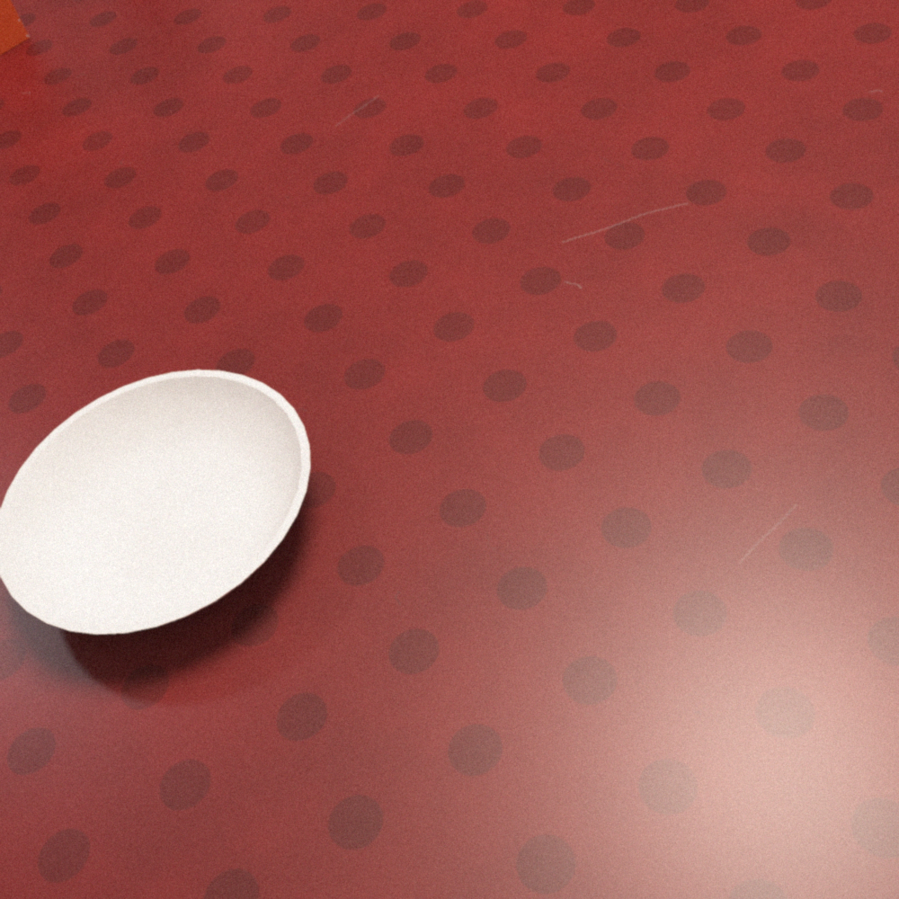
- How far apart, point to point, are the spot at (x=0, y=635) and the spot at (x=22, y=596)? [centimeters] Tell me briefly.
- Somewhere around 2.8 cm.
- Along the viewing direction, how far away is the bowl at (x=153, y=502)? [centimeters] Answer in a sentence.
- That's 43.0 cm.
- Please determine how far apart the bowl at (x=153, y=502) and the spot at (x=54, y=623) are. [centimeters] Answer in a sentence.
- The distance is about 6.4 cm.
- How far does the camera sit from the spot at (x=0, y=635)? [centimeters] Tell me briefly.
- About 41.0 cm.
